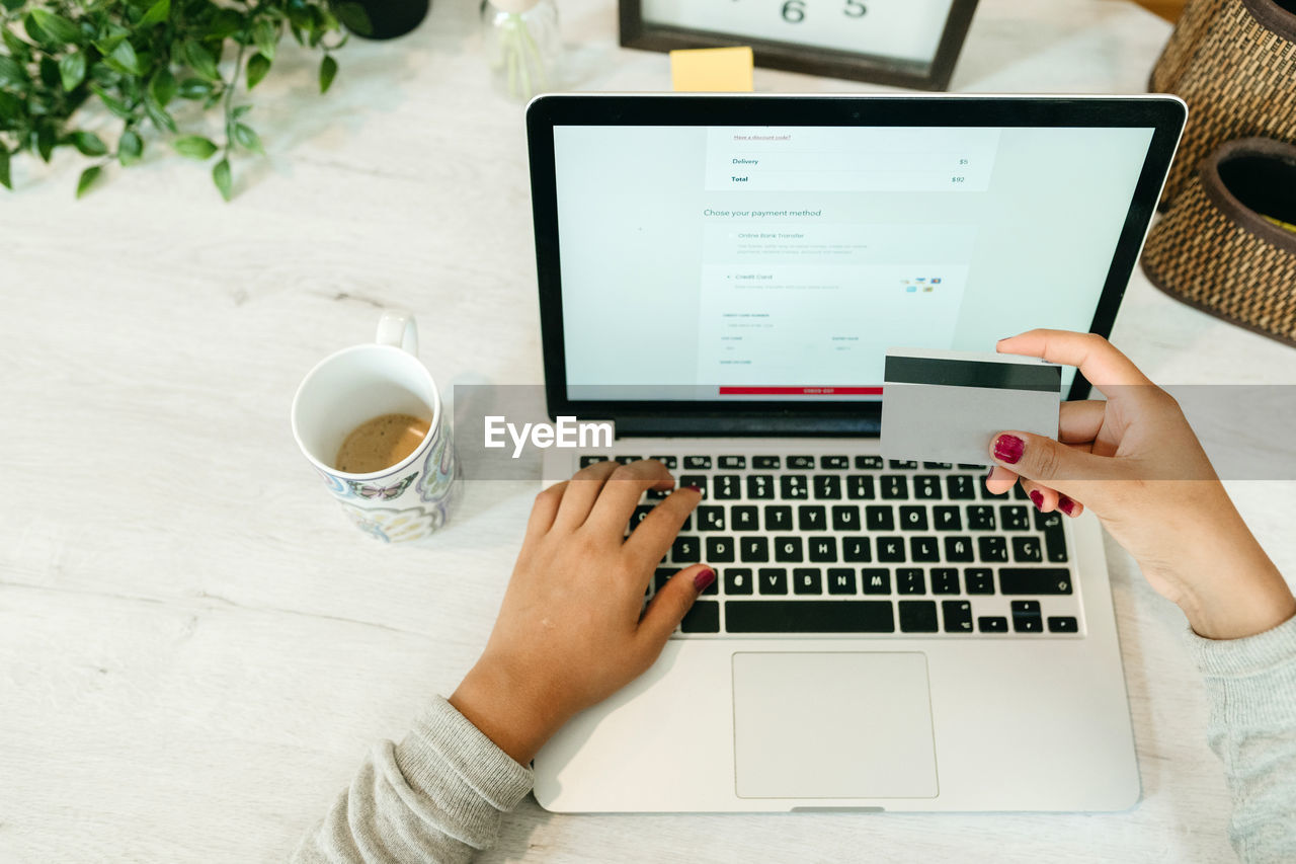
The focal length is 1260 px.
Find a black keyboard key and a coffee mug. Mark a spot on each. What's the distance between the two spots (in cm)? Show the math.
Black keyboard key: at (809, 617), depth ≈ 69.3 cm
Coffee mug: at (367, 400), depth ≈ 70.9 cm
Difference in the image plane ≈ 27.3 cm
Depth difference = 70.9 − 69.3 = 1.6 cm
Straight-line distance = √(difference in the image plane² + depth difference²) = √(27.3² + 1.6²) = 27.3 cm
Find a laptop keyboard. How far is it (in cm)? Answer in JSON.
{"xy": [865, 550], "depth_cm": 70.4}
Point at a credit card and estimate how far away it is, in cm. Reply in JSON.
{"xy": [963, 402], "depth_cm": 63.6}
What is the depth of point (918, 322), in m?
0.703
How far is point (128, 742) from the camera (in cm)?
68.6
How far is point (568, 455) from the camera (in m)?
0.742
